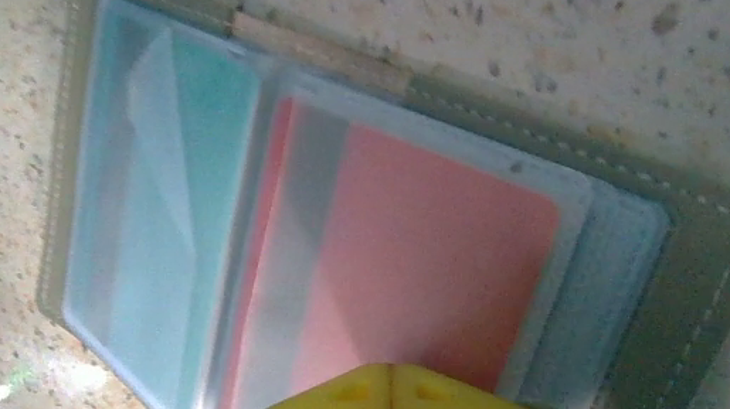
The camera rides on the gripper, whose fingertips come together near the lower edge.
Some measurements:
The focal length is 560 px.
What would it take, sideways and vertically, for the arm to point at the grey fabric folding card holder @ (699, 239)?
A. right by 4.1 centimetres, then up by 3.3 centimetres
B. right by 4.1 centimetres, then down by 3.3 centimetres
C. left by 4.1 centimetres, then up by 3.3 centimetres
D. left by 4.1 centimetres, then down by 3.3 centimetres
A
